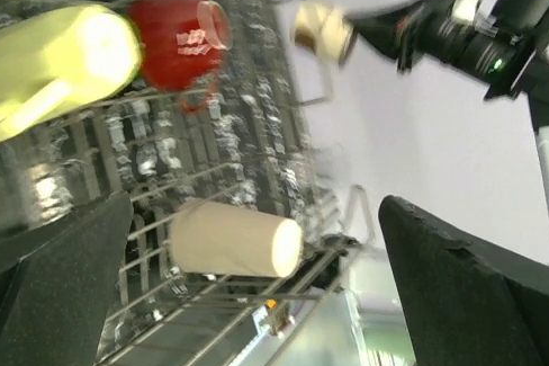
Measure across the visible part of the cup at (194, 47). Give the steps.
Physical span ≈ 10.2 cm
Edge pixels: (143, 61), (229, 39)
Span in pixels = √((229 - 143)² + (61 - 39)²) = 89 px
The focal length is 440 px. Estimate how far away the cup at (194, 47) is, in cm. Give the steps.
Depth = focal length · physical span / span in pixels = 440 · 10.2 / 89 = 50.4 cm
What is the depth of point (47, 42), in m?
0.314
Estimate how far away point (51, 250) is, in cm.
8.9
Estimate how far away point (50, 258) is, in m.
0.087
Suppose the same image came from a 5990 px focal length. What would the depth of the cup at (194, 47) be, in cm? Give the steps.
Depth = focal length · physical span / span in pixels = 5990 · 10.2 / 89 = 686.5 cm
